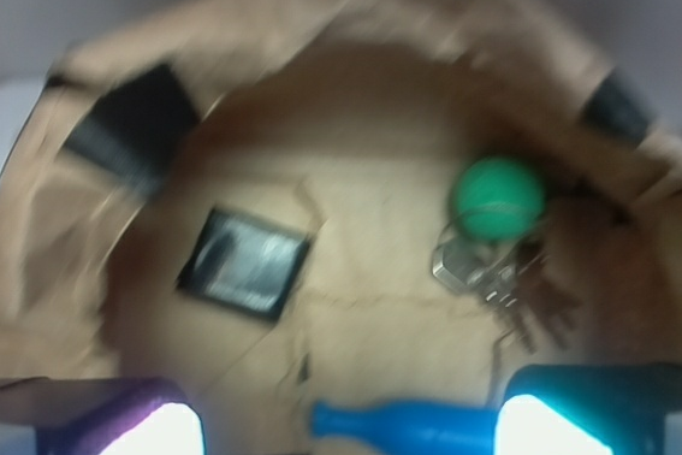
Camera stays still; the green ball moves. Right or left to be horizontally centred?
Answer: left
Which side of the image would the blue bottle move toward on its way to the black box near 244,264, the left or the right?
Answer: left
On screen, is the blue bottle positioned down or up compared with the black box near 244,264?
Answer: down
